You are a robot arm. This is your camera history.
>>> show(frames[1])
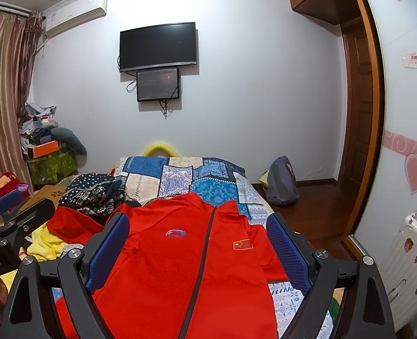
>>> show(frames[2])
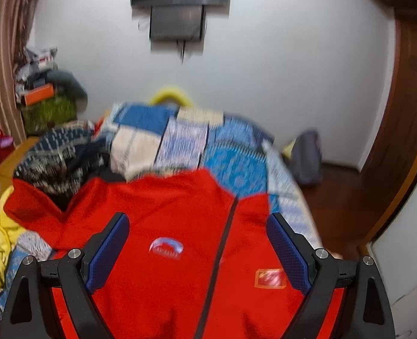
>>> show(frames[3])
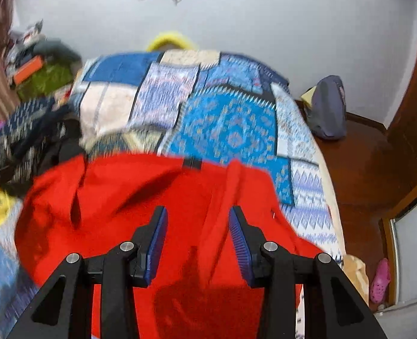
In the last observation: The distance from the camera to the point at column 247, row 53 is 1.06 m.
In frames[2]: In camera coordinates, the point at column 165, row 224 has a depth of 0.34 m.
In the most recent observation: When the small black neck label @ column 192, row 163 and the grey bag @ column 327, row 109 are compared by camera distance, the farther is the grey bag.
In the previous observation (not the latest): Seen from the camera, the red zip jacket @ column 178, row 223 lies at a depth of 0.35 m.
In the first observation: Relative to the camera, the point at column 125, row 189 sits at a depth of 0.80 m.
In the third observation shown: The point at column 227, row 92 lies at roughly 0.41 m from the camera.
